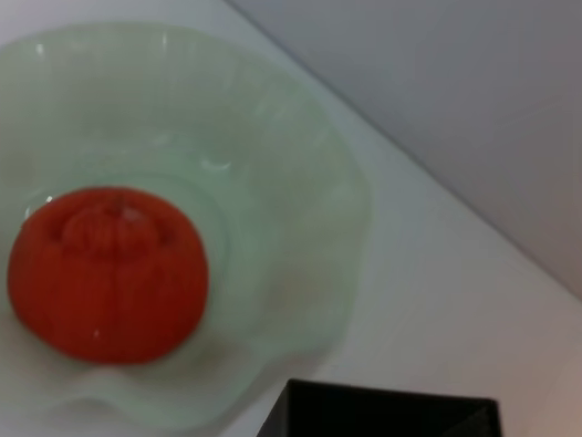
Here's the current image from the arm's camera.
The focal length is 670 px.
range to the point at <37, 146> (centimetres): 34.3
viewer distance to the point at <232, 160> (centimetres): 37.2
the point at <521, 227> depth from viewpoint (centimetres): 38.0
the point at <240, 11> z-depth (centimetres): 45.1
